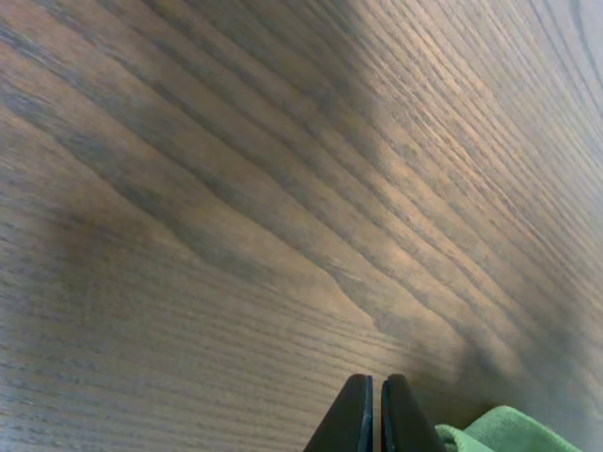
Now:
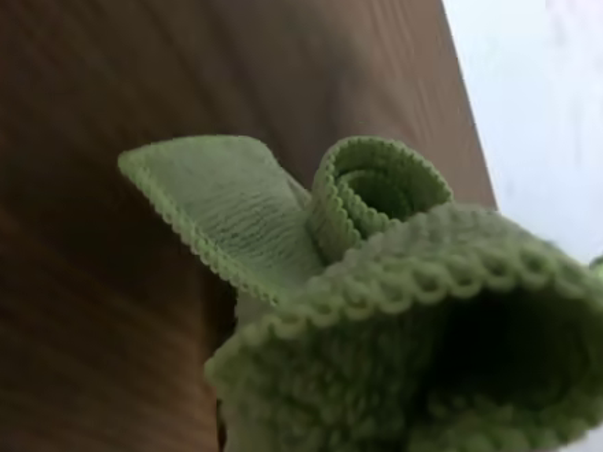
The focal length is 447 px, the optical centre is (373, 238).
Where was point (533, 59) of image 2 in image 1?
out of view
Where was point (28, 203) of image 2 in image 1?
out of view
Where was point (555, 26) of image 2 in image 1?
out of view
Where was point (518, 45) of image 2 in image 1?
out of view
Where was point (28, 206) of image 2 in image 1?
out of view
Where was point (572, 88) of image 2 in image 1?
out of view
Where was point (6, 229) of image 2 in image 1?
out of view
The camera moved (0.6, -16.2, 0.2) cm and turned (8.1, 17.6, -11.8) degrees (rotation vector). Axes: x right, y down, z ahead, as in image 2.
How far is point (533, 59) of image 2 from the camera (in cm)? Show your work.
Same point in image 1: out of view, so can't triangulate
Depth ≈ 26.4 cm
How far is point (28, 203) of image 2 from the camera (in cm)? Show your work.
Same point in image 1: out of view, so can't triangulate
Depth ≈ 10.6 cm
